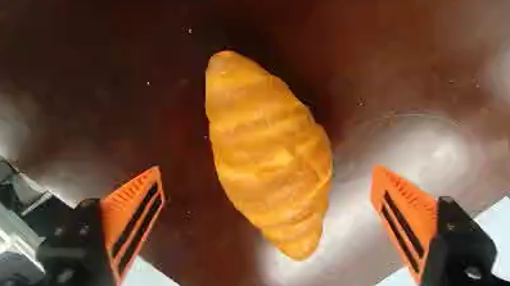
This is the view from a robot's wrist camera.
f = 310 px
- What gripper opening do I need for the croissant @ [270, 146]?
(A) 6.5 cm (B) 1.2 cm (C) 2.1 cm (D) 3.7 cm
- A
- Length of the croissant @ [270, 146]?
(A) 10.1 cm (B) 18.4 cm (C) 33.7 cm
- A
